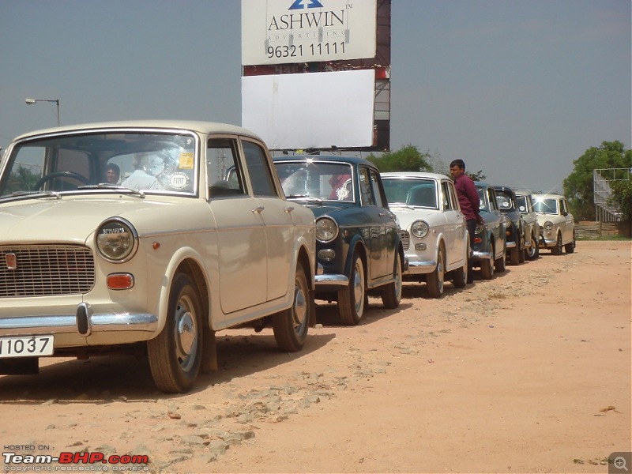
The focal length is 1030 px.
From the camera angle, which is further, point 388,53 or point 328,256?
point 388,53

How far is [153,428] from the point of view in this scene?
5266mm

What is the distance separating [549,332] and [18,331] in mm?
5651

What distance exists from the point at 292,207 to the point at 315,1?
37.4 m

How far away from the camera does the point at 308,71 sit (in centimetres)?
4494

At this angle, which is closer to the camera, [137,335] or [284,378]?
[137,335]

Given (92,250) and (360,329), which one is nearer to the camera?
(92,250)

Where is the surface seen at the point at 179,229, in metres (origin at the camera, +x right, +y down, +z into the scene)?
(-0.83, -0.05, 6.31)

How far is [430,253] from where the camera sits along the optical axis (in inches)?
547

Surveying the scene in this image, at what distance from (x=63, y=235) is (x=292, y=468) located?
215cm

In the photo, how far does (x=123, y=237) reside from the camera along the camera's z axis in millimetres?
5859

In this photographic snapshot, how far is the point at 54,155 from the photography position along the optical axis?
285 inches

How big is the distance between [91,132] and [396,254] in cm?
584

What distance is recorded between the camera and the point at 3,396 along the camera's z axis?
21.2ft

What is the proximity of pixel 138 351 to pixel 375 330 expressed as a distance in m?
4.23

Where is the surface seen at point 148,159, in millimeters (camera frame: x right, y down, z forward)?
(-1140, -525, 7027)

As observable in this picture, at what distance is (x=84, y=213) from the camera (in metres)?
6.16

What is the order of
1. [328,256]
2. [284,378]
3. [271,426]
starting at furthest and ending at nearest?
[328,256] → [284,378] → [271,426]

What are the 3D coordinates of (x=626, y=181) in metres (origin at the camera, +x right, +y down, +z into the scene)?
(16.11, -2.89, 53.53)

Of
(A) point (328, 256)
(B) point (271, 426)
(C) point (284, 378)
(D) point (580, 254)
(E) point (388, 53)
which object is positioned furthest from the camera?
(E) point (388, 53)

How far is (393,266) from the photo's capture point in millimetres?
12266

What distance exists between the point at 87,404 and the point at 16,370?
0.66 m

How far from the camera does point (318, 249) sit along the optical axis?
10195 mm
